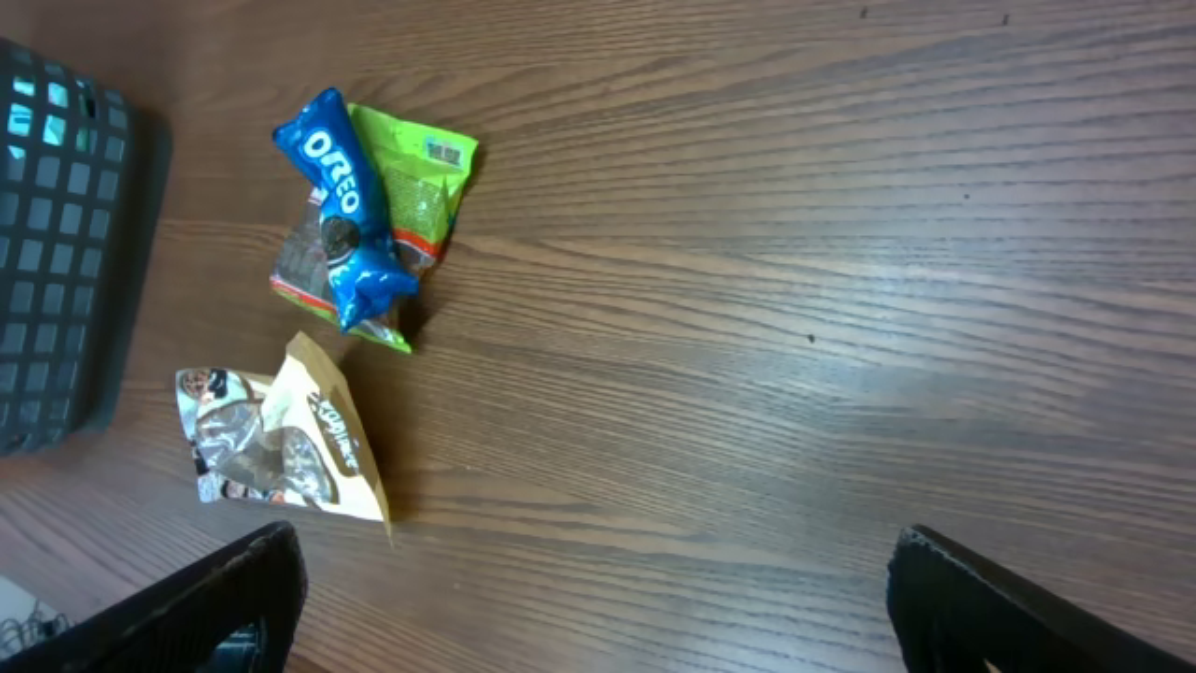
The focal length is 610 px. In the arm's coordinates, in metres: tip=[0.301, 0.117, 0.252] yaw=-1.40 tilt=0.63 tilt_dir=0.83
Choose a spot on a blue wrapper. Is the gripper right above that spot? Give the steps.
Blue wrapper: pixel (318, 141)
Spot straight below the gripper: (789, 421)
Gap right in the picture ≈ -0.296 m
Gap up in the picture ≈ 0.181 m
Picture right, in the arm's axes = (cos(yaw), sin(yaw)) = (cos(-1.40), sin(-1.40)) = (0.170, -0.985)
Picture up, in the arm's axes = (-sin(yaw), cos(yaw)) = (0.985, 0.170)
Move = gap right × picture right + gap up × picture up = -0.296 × (0.170, -0.985) + 0.181 × (0.985, 0.170) = (0.128, 0.322) m
Goal = tip + move = (0.301, 0.117) + (0.128, 0.322) = (0.429, 0.439) m
Distance to move = √(0.128² + 0.322²) = 0.347 m
Lined up (within 0.02 m)? 0.347 ≥ 0.02, so no
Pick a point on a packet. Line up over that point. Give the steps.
Packet: pixel (271, 429)
Spot straight below the gripper: (789, 421)
Gap right in the picture ≈ -0.342 m
Gap up in the picture ≈ -0.016 m
Picture right, in the arm's axes = (cos(yaw), sin(yaw)) = (cos(-1.40), sin(-1.40)) = (0.170, -0.985)
Picture up, in the arm's axes = (-sin(yaw), cos(yaw)) = (0.985, 0.170)
Move = gap right × picture right + gap up × picture up = -0.342 × (0.170, -0.985) + (-0.016) × (0.985, 0.170) = (-0.074, 0.334) m
Goal = tip + move = (0.301, 0.117) + (-0.074, 0.334) = (0.227, 0.451) m
Distance to move = √((-0.074)² + 0.334²) = 0.342 m
Lined up before the move (within 0.02 m)? 0.342 ≥ 0.02, so no
